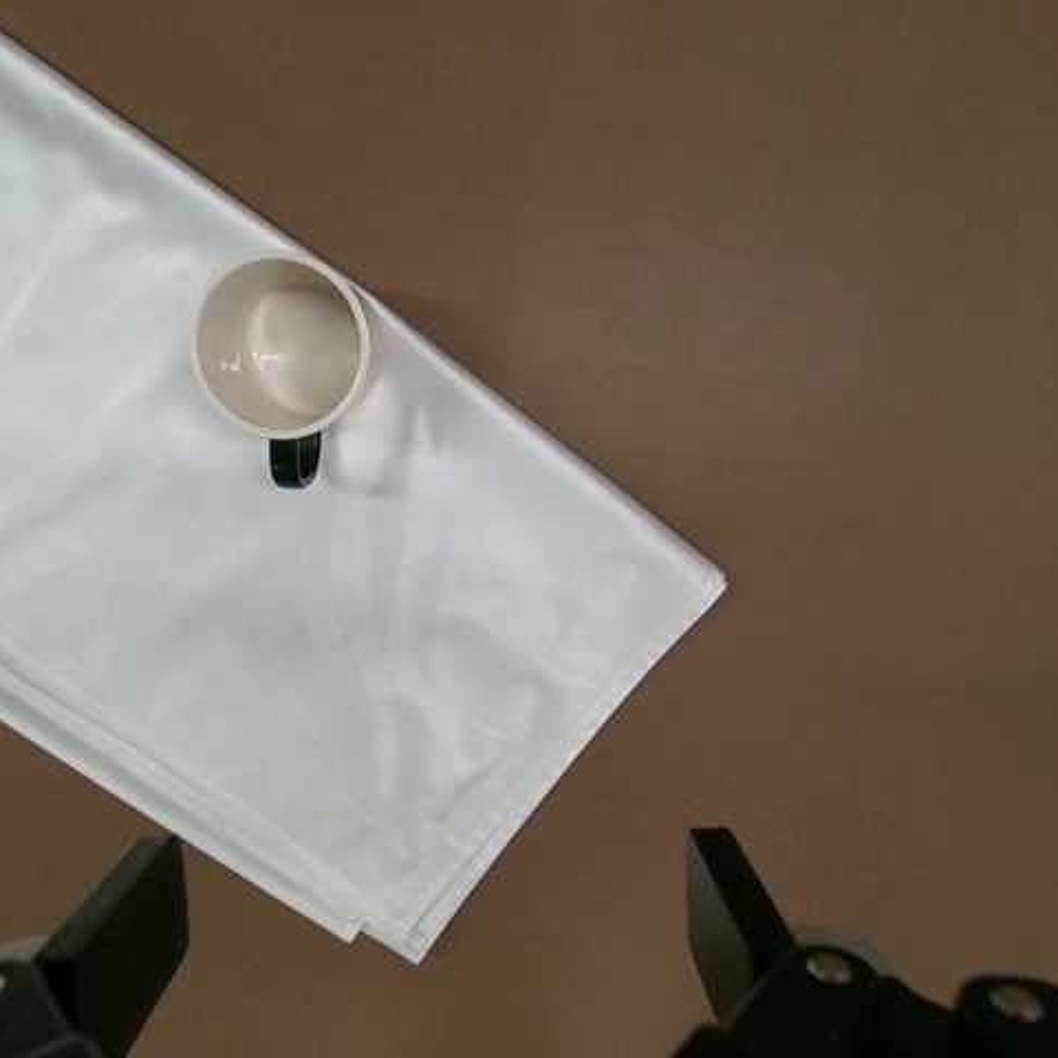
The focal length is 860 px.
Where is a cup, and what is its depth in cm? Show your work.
Pixel: (281, 329)
Edge pixels: (227, 274), (337, 417)
Apparent size = √((337 − 227)² + (417 − 274)²) = 180 px
Real size ≈ 10.4 cm
Distance = focal length × real size ÷ apparent size = 860 × 10.4 ÷ 180 = 49.7 cm
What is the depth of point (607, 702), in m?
0.556
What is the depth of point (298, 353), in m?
0.521
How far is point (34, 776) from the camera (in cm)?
56.1
